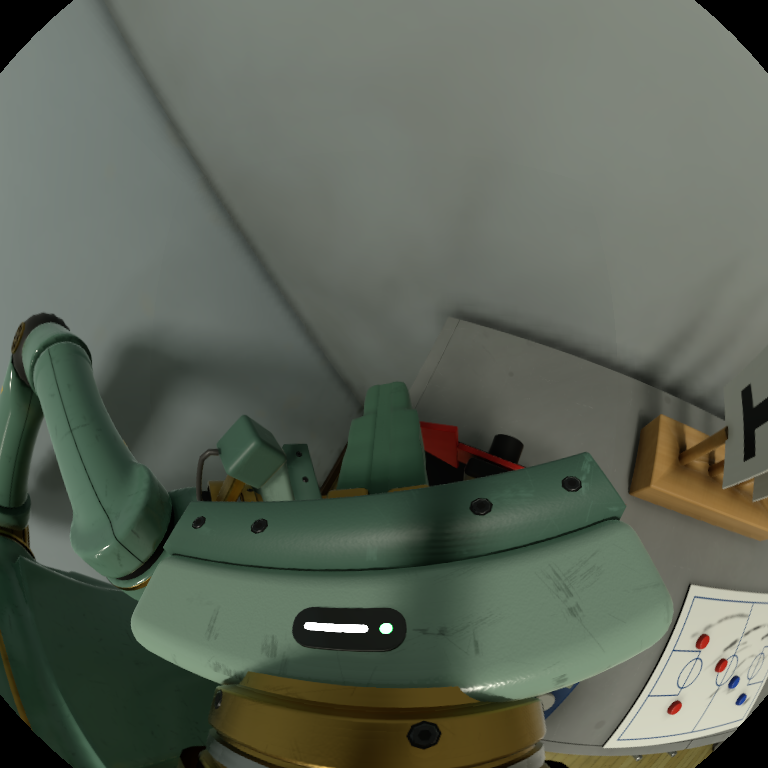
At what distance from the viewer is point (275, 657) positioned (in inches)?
1.23

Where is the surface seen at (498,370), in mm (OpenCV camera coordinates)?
(144, -17, 355)

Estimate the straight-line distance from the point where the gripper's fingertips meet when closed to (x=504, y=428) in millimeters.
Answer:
218

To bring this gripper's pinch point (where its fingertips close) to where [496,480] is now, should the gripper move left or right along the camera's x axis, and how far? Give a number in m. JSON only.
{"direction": "right", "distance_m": 0.022}

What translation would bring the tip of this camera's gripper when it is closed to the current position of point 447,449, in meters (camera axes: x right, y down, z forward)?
(0.039, 0.035, 0.039)

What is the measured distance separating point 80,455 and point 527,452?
398 millimetres

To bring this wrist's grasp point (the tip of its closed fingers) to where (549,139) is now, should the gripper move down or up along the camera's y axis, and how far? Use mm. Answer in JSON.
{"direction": "up", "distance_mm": 207}

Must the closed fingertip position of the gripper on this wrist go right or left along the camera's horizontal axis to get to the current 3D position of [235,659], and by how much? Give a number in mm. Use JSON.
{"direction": "left", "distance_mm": 28}

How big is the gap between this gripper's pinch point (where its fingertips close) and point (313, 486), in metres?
0.10

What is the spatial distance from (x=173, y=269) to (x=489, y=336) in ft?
1.76

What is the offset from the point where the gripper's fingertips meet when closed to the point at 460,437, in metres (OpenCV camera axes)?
(0.084, 0.052, 0.175)

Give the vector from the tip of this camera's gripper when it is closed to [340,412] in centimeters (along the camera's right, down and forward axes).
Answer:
(-16.3, 9.6, 93.0)

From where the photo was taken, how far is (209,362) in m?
0.55

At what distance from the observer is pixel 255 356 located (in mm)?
660

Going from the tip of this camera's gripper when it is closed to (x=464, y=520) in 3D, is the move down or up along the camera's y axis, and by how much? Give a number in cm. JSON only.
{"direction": "down", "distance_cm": 1.8}

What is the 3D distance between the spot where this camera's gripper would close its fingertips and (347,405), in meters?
0.97

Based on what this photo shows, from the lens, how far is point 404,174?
0.26 m

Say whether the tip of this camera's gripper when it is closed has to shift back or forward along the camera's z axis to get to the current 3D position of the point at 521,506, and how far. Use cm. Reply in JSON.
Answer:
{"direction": "back", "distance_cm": 10.1}

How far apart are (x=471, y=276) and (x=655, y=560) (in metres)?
0.42

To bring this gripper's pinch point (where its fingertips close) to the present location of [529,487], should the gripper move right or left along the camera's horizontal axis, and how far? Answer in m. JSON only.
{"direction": "right", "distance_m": 0.028}
